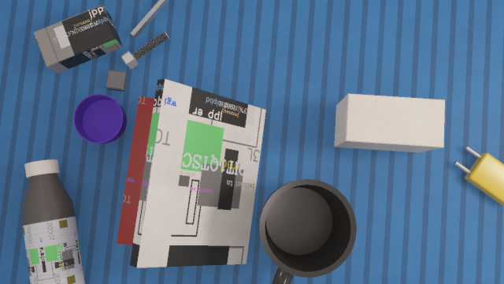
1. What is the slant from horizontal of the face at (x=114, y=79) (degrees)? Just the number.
0
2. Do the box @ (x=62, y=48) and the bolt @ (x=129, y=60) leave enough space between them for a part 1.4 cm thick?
No
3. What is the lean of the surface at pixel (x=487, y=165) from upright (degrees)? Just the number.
90
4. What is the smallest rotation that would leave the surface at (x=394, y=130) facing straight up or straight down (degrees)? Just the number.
0
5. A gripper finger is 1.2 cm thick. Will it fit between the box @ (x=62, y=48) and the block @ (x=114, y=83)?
Yes
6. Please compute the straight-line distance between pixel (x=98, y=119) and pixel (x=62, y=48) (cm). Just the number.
7.8
